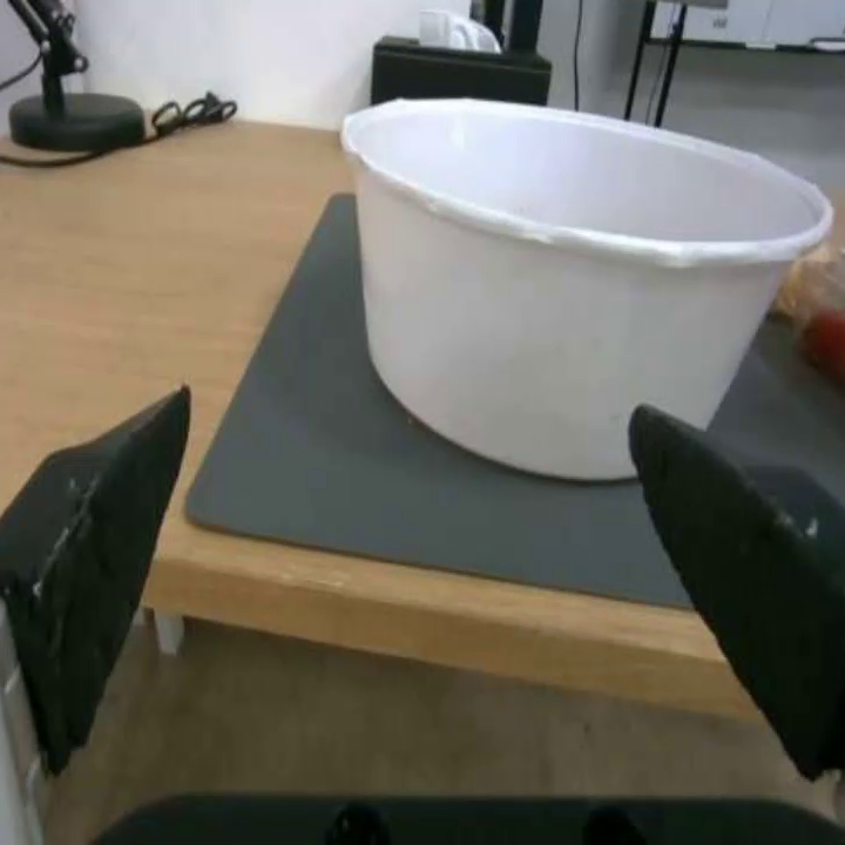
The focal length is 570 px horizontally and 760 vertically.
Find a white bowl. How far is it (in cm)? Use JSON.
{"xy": [573, 268], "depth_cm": 20.9}
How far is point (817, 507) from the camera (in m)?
0.08
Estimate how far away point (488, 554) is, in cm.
23.5
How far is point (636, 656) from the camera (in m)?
0.22
